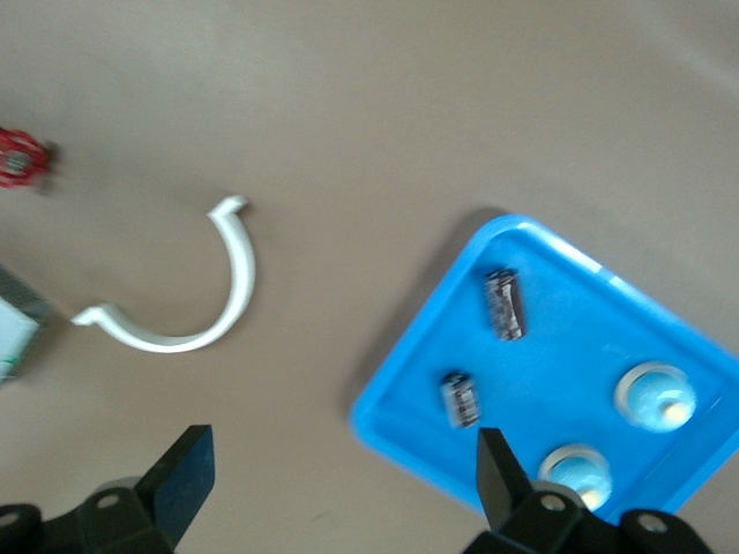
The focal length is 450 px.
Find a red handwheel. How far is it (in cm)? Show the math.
Position in the image: (24, 156)
Opposite edges: (24, 132), (24, 185)
Apparent size = 185 - 132 = 53 px
Real size: about 4.6 cm
Distance from the camera = focal length * real size / apparent size = 450 * 4.6 / 53 = 39.1 cm
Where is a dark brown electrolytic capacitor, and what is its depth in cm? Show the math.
Position in the image: (501, 285)
Opposite edges: (499, 270), (511, 340)
Apparent size = sqrt((511 - 499)^2 + (340 - 270)^2) = 71 px
Real size: about 6.4 cm
Distance from the camera = focal length * real size / apparent size = 450 * 6.4 / 71 = 40.6 cm
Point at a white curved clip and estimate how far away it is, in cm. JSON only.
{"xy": [113, 322], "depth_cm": 42.3}
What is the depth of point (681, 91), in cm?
37.6
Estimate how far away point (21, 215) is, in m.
0.42
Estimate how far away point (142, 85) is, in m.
0.39
